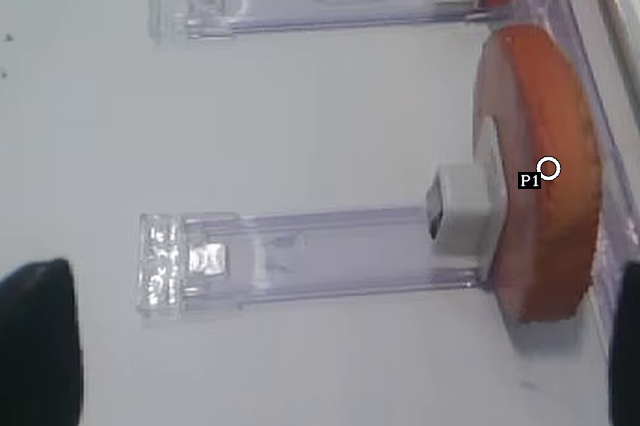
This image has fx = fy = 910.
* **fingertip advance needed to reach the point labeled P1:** 12.7 centimetres
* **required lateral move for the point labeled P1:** right
